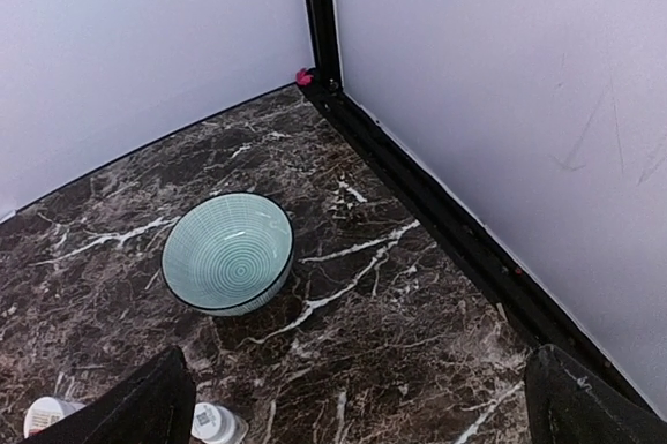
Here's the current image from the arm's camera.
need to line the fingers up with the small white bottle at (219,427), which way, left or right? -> left
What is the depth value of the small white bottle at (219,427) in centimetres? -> 20.4 cm
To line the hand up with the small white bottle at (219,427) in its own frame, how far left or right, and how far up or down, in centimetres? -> 8.8 cm to the left and 14.5 cm down
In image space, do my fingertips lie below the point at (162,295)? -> yes
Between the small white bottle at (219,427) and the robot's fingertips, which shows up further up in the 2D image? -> the robot's fingertips
